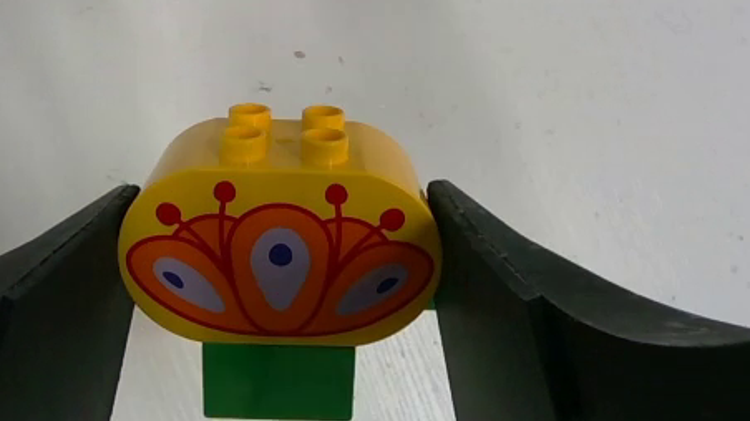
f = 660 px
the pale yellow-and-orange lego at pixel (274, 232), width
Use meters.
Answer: About 0.059 m.
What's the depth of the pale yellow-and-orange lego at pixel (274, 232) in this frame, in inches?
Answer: About 4.9 in.
